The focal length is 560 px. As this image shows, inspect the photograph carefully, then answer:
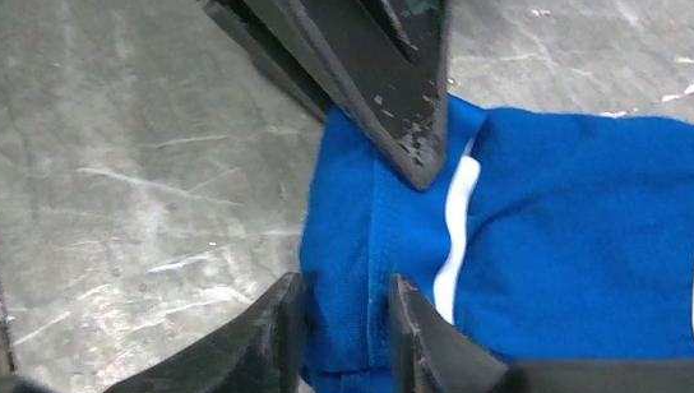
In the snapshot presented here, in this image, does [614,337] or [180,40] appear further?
[180,40]

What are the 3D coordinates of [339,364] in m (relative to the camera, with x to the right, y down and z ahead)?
(-0.002, 0.043, 0.139)

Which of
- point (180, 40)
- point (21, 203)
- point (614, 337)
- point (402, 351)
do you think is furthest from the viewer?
point (180, 40)

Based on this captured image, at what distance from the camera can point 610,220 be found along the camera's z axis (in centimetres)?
16.7

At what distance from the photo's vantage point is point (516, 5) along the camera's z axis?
21.4 centimetres

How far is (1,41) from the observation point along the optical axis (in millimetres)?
202

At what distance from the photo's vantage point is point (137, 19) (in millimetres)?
207

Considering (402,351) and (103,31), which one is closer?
(402,351)

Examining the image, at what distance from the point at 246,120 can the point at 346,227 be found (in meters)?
0.065

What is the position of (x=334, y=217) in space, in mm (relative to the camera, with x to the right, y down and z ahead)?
(-3, 6, 153)

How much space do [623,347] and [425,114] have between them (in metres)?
0.091

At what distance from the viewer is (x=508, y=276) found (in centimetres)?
16.5

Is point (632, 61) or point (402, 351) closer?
point (402, 351)

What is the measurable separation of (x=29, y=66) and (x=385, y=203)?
0.138 meters

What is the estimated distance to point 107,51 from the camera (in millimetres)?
202

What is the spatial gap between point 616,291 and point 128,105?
17.1 cm

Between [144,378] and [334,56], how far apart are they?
0.089 metres

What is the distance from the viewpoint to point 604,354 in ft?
0.520

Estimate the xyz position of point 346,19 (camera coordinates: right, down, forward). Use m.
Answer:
(0.000, -0.045, 0.143)

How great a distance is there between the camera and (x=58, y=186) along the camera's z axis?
0.184m

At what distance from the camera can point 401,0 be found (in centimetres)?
14.7

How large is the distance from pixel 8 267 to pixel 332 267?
0.344 ft

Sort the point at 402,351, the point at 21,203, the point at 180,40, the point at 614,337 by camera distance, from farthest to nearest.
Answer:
the point at 180,40
the point at 21,203
the point at 614,337
the point at 402,351
